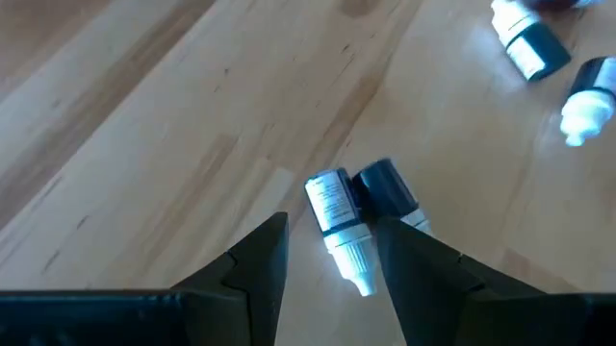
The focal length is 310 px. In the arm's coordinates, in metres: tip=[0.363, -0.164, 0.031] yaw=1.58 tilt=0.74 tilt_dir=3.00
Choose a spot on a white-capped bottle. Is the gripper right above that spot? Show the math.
White-capped bottle: pixel (339, 221)
Going straight down, the gripper lands at: (331, 237)
Gap right in the image ≈ 0.003 m
Gap up in the image ≈ 0.006 m
Image right, in the arm's axes = (cos(yaw), sin(yaw)) = (cos(1.58), sin(1.58)) = (-0.009, 1.000)
Image up, in the arm's axes = (-sin(yaw), cos(yaw)) = (-1.000, -0.009)
Move = gap right · image right + gap up · image up = 0.003 · (-0.009, 1.000) + 0.006 · (-1.000, -0.009) = (-0.006, 0.003) m
New position = tip + move = (0.363, -0.164) + (-0.006, 0.003) = (0.357, -0.161) m
Distance to move = √((-0.006)² + 0.003²) = 0.007 m
Lined up (within 0.02 m)? 0.007 < 0.02, so yes
